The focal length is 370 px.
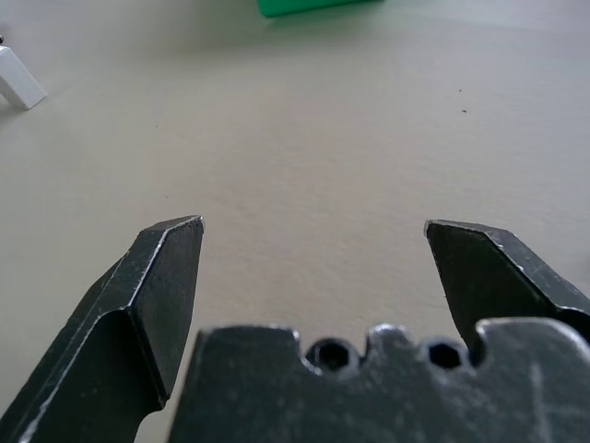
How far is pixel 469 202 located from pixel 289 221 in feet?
0.243

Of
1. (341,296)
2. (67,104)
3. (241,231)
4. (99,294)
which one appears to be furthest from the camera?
(67,104)

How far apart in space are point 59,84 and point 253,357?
0.311m

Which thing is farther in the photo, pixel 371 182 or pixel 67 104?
pixel 67 104

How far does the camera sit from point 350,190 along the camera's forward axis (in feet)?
0.540

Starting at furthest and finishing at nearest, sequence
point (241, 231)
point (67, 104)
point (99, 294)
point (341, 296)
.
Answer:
point (67, 104)
point (241, 231)
point (341, 296)
point (99, 294)

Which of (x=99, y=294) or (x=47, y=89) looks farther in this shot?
(x=47, y=89)

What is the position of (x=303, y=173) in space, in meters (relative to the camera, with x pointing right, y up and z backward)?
(0.006, 0.022, -0.177)

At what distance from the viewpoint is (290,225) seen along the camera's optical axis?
0.519 feet

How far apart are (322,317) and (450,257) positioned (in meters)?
0.054

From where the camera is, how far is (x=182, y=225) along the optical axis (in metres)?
0.085

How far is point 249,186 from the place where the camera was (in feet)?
0.579

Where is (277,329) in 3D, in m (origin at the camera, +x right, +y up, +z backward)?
(-0.002, -0.017, -0.056)

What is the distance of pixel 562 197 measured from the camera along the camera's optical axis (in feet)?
0.465

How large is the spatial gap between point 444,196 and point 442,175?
11mm

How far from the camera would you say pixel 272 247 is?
0.152m

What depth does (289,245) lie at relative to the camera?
0.495 ft

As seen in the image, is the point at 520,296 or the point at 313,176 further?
the point at 313,176

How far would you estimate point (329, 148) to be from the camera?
18.4 cm

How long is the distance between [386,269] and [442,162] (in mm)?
60

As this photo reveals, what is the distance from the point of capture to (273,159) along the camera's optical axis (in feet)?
0.612

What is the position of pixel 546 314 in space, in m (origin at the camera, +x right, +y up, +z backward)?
(0.042, -0.016, -0.060)
